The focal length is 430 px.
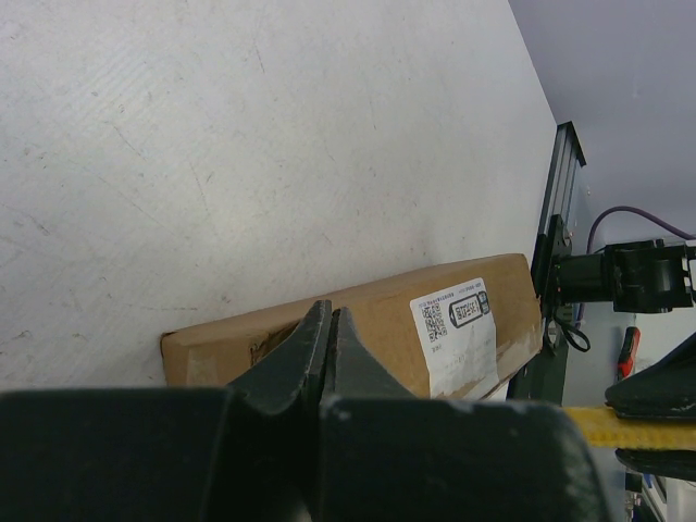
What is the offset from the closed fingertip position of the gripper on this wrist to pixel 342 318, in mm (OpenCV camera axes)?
(4, -2, -23)

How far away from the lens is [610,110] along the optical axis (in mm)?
671

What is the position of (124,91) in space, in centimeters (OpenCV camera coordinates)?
(-9.5, -7.5, 18.2)

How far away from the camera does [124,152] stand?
0.179 meters

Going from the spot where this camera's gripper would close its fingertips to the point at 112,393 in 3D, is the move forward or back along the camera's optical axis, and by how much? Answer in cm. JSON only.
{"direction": "back", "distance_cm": 11.6}

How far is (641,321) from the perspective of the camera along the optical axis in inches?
39.30

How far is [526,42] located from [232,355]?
0.686 meters

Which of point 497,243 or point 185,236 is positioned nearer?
point 185,236

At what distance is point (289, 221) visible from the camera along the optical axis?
24.2cm

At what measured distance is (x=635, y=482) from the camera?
2.454ft

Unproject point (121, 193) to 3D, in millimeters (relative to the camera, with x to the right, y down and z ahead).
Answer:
(-93, -30, 176)

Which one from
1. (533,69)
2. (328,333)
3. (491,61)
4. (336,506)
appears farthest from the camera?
(533,69)

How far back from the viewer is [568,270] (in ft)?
1.765

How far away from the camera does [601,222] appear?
799mm

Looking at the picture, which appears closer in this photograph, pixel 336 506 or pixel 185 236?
pixel 336 506

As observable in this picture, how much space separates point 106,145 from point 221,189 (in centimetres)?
5.4

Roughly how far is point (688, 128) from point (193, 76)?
2.473 feet

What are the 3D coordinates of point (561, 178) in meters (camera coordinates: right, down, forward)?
(0.331, -0.133, 0.651)

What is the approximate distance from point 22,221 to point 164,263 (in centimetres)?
5.3

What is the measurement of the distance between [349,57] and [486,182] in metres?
0.213

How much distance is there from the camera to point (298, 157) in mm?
252

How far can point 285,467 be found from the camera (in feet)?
0.179

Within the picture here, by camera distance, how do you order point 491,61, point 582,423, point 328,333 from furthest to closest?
point 491,61 → point 582,423 → point 328,333

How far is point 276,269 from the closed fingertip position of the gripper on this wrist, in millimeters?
90

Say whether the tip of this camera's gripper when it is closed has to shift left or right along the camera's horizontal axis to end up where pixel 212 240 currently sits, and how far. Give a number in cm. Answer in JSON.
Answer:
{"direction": "left", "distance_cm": 5.9}

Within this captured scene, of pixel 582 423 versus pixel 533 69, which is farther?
pixel 533 69

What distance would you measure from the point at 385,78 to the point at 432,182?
0.300ft
